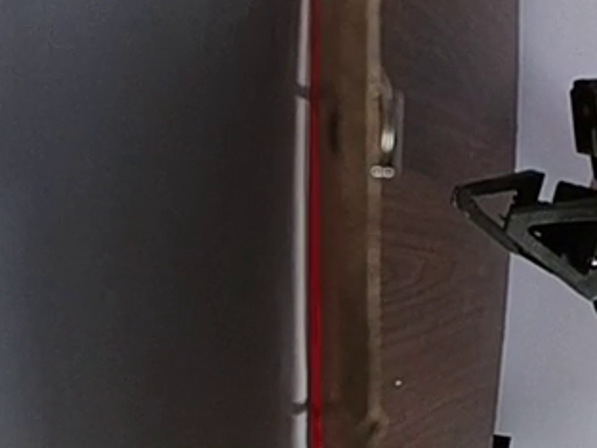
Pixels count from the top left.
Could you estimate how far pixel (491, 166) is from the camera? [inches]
28.4 inches.
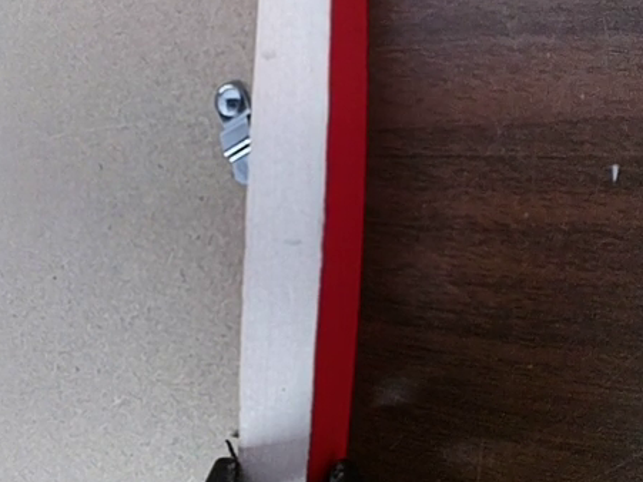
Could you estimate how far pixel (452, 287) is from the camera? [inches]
3.5 inches.
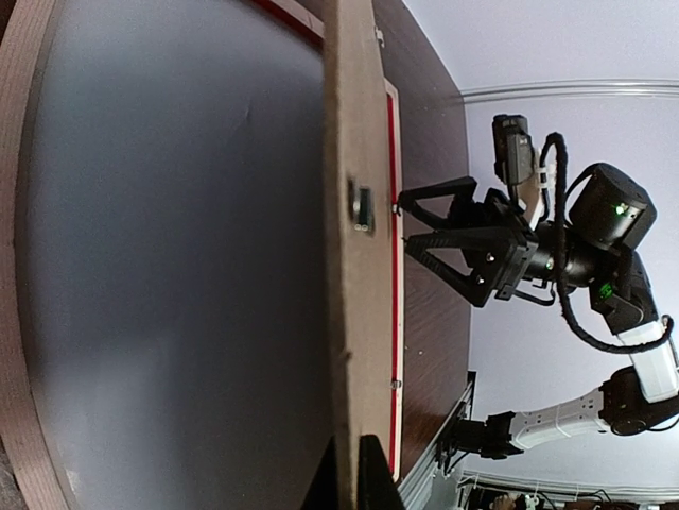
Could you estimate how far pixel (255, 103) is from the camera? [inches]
7.8 inches.
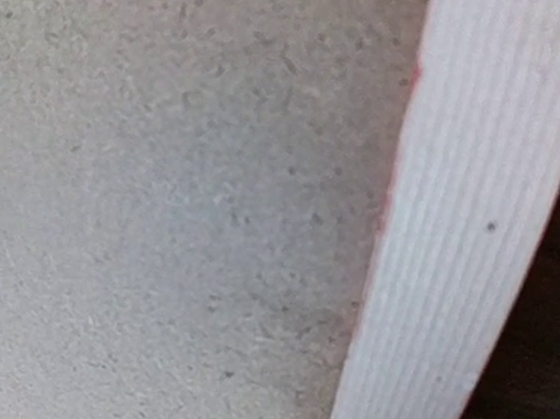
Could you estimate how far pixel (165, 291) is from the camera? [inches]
3.4 inches.
